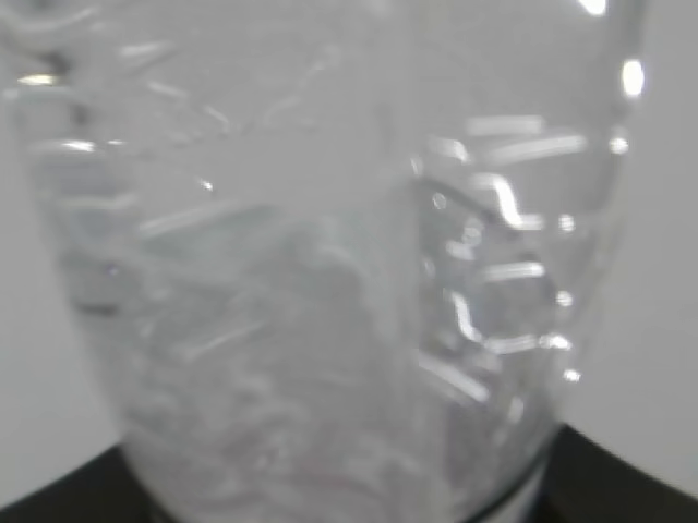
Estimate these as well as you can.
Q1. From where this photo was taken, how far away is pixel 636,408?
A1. 23 cm.

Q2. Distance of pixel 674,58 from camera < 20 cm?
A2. Nope.

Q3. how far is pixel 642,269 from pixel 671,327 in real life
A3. 3 cm.

